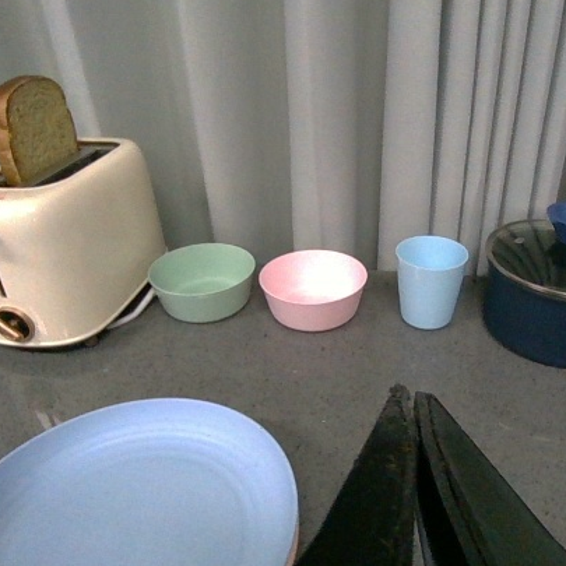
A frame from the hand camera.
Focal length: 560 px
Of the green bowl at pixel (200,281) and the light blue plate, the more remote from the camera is the green bowl.
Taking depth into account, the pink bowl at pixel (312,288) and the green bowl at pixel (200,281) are 0.135 m apart.
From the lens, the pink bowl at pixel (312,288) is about 0.649 m away.
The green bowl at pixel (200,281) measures 0.109 m across.
